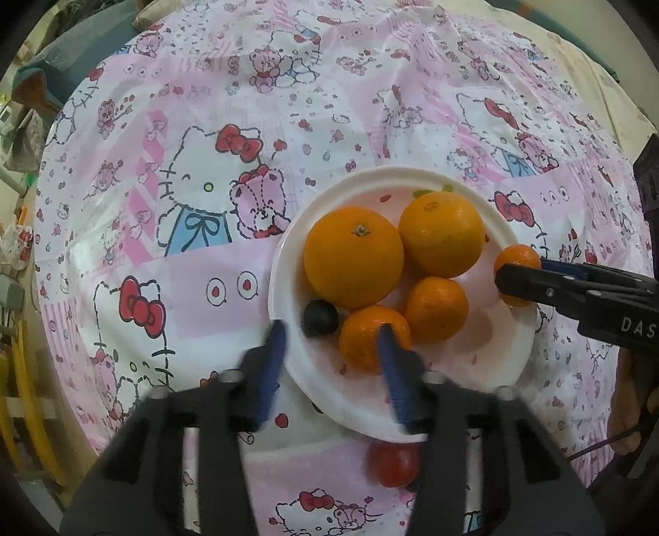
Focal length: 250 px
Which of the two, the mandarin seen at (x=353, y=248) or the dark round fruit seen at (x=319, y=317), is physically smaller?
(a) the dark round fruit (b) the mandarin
a

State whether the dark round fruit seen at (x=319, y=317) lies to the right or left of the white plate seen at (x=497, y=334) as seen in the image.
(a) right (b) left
b

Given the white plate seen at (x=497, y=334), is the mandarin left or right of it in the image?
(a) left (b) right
a

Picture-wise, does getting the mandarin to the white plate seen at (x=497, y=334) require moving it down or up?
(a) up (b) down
b

